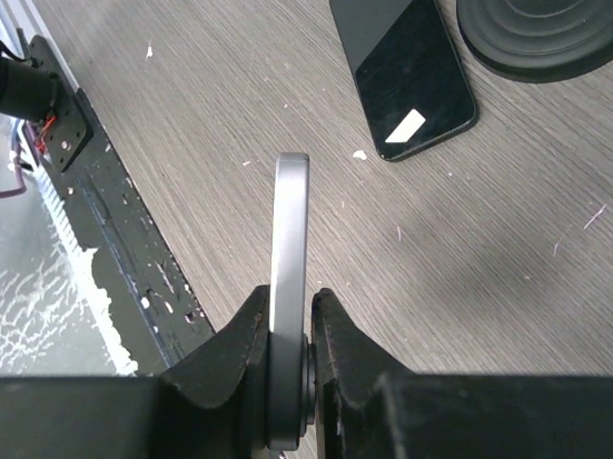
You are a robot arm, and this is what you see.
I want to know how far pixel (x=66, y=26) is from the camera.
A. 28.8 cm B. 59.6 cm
B.

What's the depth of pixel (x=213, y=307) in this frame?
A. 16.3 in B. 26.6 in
A.

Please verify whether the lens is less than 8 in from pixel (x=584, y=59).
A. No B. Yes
A.

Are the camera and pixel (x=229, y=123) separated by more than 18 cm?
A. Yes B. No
A.

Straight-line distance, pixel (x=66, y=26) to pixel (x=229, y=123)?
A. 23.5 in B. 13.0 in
B.

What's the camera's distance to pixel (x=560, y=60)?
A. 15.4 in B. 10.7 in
B.

